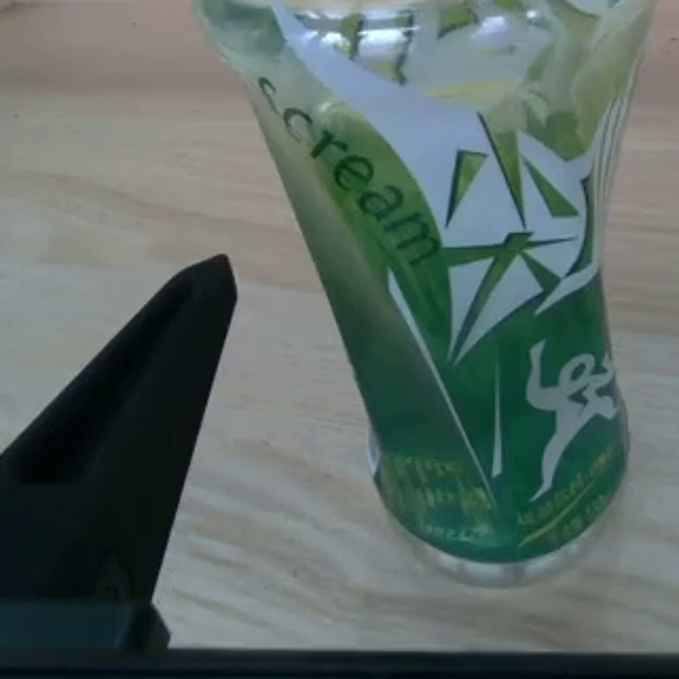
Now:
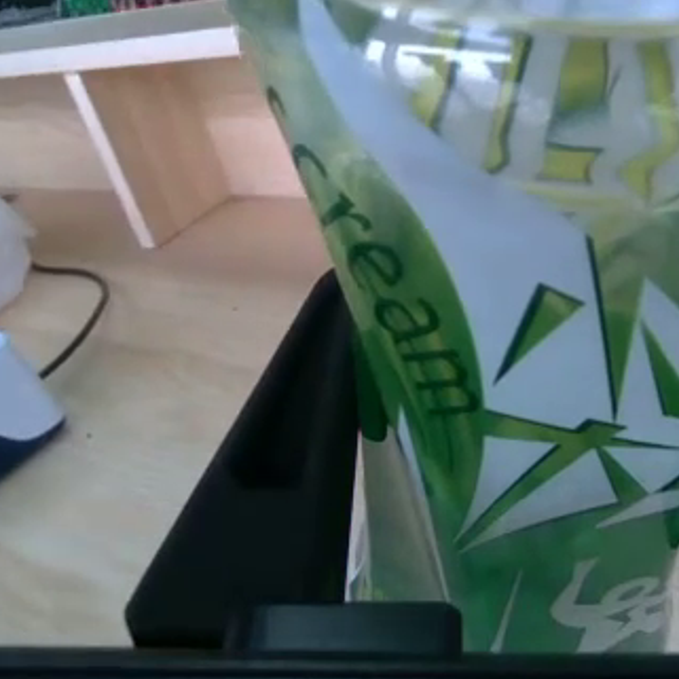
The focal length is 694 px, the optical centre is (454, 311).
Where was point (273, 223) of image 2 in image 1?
[67, 27]
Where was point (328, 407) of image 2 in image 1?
on the gripper
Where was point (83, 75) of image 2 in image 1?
out of view
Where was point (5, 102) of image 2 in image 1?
out of view
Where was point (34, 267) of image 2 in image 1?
out of view
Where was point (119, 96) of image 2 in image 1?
out of view
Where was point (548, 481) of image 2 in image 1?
moved
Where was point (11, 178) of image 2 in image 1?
out of view
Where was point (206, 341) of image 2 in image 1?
out of view
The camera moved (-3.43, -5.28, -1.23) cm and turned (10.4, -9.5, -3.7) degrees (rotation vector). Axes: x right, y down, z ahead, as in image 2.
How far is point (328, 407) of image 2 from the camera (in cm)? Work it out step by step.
Match in image 1: it moves with the camera, so can't triangulate
Depth by eye ~ 9.3 cm
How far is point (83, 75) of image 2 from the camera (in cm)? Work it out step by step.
Match in image 1: out of view, so can't triangulate
Depth by eye ~ 54.3 cm
